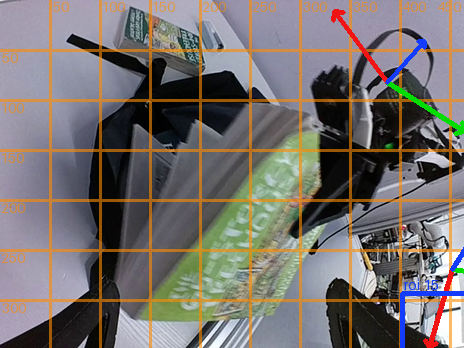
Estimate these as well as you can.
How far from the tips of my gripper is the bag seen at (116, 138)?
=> 0.288 metres
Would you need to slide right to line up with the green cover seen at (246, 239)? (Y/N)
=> Y
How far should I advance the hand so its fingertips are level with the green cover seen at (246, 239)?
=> 0.042 metres
